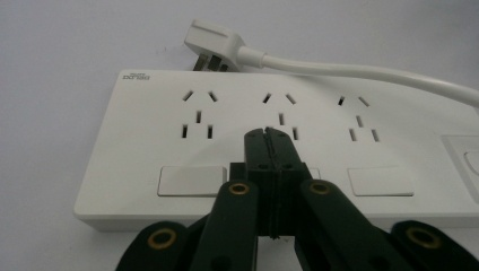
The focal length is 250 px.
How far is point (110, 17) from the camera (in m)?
0.21
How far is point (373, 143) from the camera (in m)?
0.13
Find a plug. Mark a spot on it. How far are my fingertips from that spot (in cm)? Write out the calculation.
Where the fingertips would meet: at (260, 151), depth ≈ 11.4 cm
Plug: at (214, 42), depth ≈ 14.8 cm
Ahead = object depth - fingertip depth = 14.8 - 11.4 = 3.4 cm
Right of the fingertips ≈ -2.5 cm
Down from the fingertips ≈ -6.4 cm
Distance = √(ahead² + right² + down²) = √(3.4² + (-2.5)² + (-6.4)²) = 7.7 cm
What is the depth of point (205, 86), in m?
0.14
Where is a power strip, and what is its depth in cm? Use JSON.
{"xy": [384, 137], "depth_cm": 13.1}
